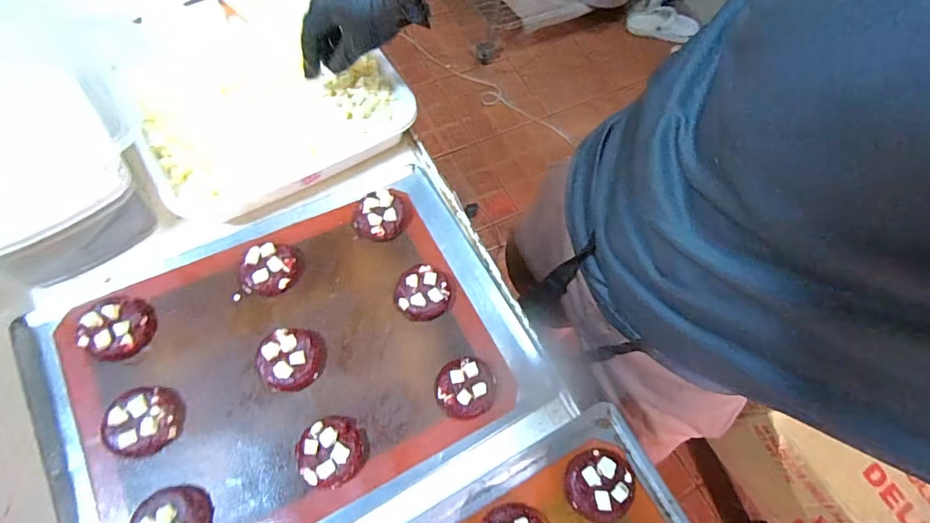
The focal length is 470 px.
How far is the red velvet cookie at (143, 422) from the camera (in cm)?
44.3
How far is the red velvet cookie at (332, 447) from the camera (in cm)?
44.7
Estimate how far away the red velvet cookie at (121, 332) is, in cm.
47.1
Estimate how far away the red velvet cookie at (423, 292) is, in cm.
52.3
